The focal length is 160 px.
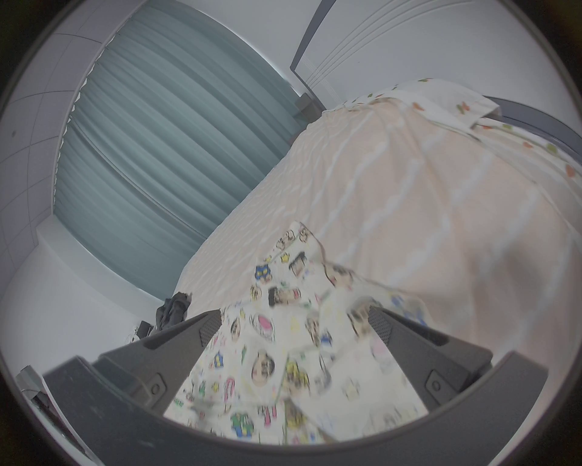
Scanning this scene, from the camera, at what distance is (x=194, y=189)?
1.362m

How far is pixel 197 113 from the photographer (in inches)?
40.00

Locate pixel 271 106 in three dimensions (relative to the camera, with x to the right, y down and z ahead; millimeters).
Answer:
(-165, -1108, 1144)

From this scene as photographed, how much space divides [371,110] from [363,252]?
10.86 inches

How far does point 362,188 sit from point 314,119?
49.22 inches

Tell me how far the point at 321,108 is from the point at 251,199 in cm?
82.2

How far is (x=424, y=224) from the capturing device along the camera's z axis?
0.481 feet

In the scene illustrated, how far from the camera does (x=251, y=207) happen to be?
82.3 centimetres

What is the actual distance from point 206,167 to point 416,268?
1.602 meters

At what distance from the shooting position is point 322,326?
173 mm

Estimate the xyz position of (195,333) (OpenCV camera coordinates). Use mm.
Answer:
(-47, 49, 62)

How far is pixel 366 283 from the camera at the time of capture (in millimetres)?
167

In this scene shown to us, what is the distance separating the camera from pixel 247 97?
105.3 centimetres

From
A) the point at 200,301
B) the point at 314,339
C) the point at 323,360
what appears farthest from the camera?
the point at 200,301

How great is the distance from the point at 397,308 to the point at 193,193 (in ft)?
5.609

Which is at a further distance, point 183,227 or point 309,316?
point 183,227

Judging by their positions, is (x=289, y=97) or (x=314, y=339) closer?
(x=314, y=339)

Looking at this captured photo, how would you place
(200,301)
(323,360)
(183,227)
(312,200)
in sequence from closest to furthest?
(323,360) → (312,200) → (200,301) → (183,227)

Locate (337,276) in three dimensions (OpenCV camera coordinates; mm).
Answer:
(61, 56, 194)

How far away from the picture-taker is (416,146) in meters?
0.166

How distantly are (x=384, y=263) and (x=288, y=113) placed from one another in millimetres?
1528

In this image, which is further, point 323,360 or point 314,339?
point 314,339

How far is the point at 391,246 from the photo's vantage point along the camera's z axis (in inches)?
6.72
